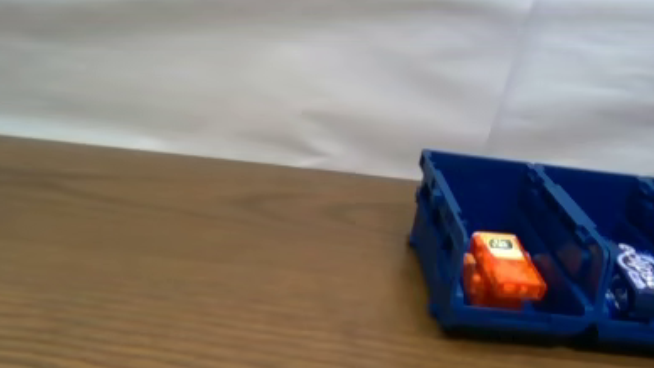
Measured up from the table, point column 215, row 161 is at 0 cm.
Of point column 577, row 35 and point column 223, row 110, point column 223, row 110 is lower.
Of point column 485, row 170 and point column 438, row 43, point column 485, row 170 is lower.
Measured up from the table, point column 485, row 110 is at 9 cm.
